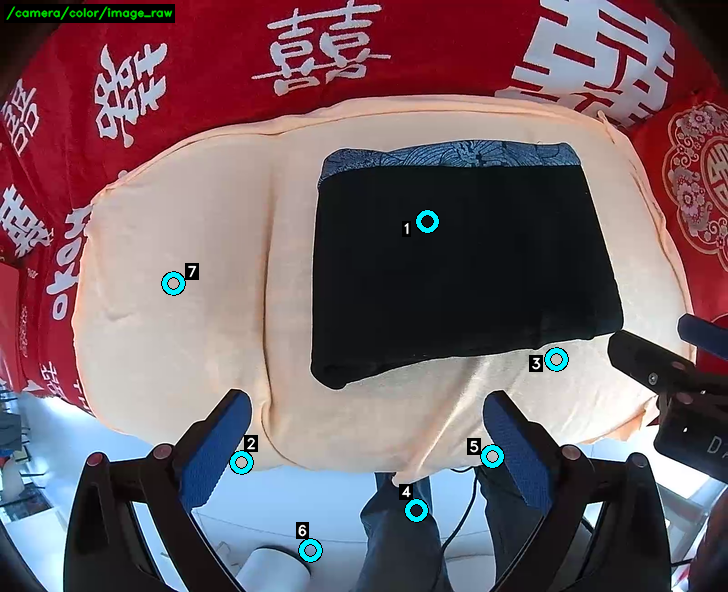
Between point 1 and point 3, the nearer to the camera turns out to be point 1.
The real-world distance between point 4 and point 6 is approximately seventy centimetres.
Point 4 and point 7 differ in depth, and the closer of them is point 7.
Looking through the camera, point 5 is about twenty-seven centimetres away.
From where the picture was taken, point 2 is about thirty-one centimetres away.
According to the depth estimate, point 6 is seventy-three centimetres from the camera.
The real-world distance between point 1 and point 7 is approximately thirty-two centimetres.
